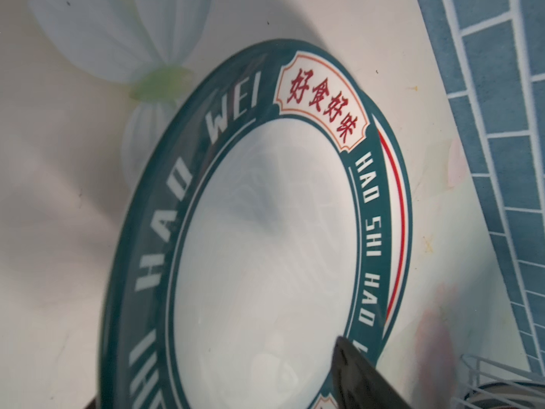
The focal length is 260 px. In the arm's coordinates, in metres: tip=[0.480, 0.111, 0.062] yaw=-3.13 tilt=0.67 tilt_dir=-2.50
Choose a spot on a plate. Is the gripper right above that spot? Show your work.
Plate: pixel (312, 207)
Spot straight below the gripper: (190, 297)
Gap right in the image ≈ 0.076 m
Gap up in the image ≈ 0.041 m
Image right, in the arm's axes = (cos(yaw), sin(yaw)) = (cos(-3.13), sin(-3.13)) = (-1.000, -0.012)
Image up, in the arm's axes = (-sin(yaw), cos(yaw)) = (0.012, -1.000)
Move = gap right × image right + gap up × image up = 0.076 × (-1.000, -0.012) + 0.041 × (0.012, -1.000) = (-0.076, -0.042) m
Goal = tip + move = (0.480, 0.111) + (-0.076, -0.042) = (0.404, 0.069) m
Distance to move = √((-0.076)² + (-0.042)²) = 0.087 m
Lined up (within 0.02 m)? 0.087 ≥ 0.02, so no
